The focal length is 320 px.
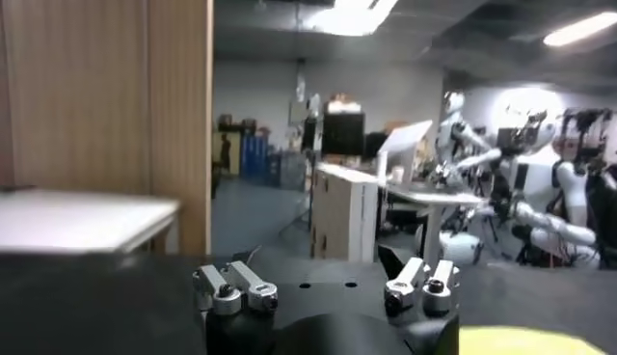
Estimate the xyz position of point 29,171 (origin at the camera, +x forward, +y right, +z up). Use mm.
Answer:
(1285, -1148, 32)

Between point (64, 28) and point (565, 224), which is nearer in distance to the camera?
point (64, 28)

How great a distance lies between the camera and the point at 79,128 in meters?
1.31

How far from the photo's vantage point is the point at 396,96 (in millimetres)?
6593

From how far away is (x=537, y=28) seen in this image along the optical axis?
17.523 ft

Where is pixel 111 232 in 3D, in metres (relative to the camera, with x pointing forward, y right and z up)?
(0.762, -0.480, -0.128)

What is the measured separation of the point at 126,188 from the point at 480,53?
6.73m

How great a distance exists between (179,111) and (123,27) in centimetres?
47.5

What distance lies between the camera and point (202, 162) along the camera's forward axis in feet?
3.54

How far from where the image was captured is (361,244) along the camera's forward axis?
1294 millimetres

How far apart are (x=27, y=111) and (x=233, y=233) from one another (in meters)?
2.30

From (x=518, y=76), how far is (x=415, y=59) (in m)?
1.98

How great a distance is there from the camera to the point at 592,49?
17.879 ft

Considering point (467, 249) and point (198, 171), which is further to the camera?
point (467, 249)

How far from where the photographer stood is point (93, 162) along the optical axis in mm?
1339

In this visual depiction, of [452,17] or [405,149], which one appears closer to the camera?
[405,149]

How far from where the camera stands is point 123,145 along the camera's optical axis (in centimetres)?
135.8

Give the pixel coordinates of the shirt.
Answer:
[521, 342]
